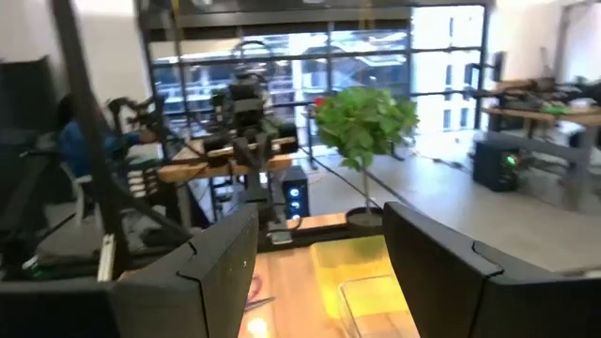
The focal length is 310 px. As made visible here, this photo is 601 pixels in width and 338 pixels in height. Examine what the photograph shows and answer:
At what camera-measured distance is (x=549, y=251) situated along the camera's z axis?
219.7 centimetres

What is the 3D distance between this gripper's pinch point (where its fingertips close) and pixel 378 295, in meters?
0.531

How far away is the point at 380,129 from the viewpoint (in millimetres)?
619

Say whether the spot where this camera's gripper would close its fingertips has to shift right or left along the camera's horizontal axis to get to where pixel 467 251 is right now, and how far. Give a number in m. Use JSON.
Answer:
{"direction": "right", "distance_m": 0.029}

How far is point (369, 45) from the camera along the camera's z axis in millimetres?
4055

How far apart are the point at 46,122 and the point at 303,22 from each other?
307.0 centimetres

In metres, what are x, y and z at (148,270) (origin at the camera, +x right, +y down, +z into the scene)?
(-0.031, 0.021, 0.062)

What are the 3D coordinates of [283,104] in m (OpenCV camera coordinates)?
(-0.222, -0.840, 4.154)

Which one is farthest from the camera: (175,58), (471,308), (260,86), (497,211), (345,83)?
(345,83)

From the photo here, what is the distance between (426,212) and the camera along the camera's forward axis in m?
2.934

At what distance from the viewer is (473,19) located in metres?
3.942

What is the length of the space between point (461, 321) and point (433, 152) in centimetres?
498.2

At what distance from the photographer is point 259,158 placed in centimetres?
56.0

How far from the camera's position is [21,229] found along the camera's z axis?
73.1cm

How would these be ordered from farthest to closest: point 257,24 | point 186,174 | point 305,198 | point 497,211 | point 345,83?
point 345,83 → point 257,24 → point 497,211 → point 305,198 → point 186,174

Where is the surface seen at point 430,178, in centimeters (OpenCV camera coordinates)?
(164.0, 15.1, 382.6)

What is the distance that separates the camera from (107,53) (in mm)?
2730

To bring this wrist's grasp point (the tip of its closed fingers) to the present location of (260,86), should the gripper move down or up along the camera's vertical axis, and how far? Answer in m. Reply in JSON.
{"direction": "up", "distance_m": 0.181}

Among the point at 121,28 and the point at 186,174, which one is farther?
the point at 121,28

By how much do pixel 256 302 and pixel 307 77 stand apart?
148.13 inches

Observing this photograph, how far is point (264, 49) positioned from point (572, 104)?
3299 millimetres

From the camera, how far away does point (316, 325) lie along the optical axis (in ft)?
1.866

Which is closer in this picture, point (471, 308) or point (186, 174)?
point (471, 308)

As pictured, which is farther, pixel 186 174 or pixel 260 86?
pixel 186 174

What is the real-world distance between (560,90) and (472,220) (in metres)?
1.585

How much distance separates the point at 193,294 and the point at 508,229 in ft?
10.079

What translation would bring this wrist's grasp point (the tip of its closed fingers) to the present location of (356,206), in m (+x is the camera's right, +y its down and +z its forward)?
(0.573, 0.385, 3.044)
